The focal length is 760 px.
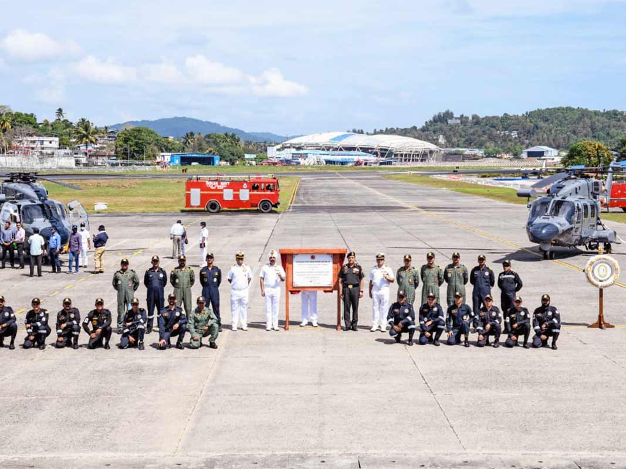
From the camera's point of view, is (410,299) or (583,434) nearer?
(583,434)

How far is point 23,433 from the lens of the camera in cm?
1119

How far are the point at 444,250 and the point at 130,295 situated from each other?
732 inches

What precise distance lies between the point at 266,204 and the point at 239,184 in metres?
2.57

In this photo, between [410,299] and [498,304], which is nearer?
[410,299]

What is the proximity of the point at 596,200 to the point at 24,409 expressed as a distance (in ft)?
88.1

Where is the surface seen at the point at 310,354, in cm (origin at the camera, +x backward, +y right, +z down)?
(-1578, -6, 248)

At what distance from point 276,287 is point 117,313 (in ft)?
14.6

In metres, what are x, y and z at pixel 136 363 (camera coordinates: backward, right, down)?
(-15.03, -3.48, 2.56)

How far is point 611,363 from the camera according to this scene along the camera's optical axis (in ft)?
49.4

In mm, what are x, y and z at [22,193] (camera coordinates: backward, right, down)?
(-31196, -11976, -1678)

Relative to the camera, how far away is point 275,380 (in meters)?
13.9

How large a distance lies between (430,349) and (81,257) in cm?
1651

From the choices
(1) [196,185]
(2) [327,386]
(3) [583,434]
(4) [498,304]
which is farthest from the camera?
(1) [196,185]

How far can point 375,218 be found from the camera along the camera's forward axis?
167 feet

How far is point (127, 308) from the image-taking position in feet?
59.7

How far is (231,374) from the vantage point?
1426cm

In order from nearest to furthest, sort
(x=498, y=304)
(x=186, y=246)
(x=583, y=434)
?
(x=583, y=434) < (x=498, y=304) < (x=186, y=246)

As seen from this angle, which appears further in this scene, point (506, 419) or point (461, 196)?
point (461, 196)

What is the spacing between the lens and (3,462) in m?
10.2

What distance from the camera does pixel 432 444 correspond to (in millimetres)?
10787

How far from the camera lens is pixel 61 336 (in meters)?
16.2

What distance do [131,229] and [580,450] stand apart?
3654 centimetres
